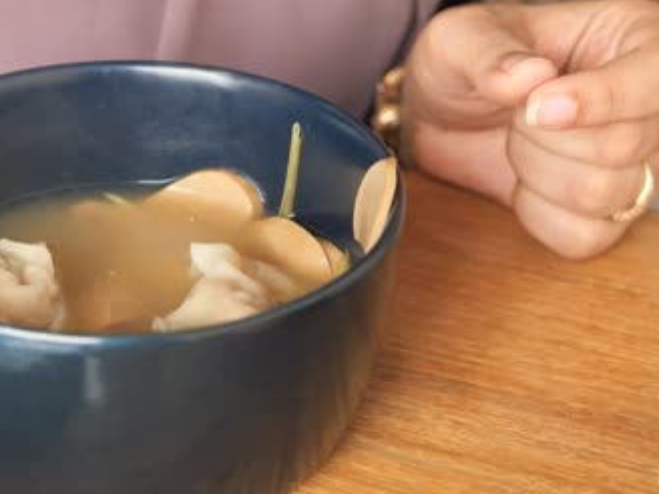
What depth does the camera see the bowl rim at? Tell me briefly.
Estimated at 405 mm.
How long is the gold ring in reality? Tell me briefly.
Around 20 mm long.
